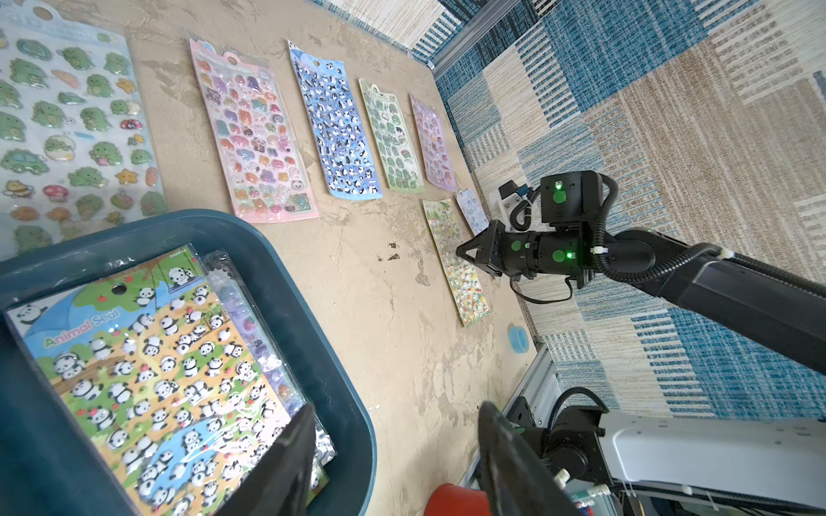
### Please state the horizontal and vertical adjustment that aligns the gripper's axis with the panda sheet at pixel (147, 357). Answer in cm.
The gripper should go 17.6 centimeters left and 6.5 centimeters down.

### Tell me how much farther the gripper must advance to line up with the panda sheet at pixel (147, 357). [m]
Something like 0.086 meters.

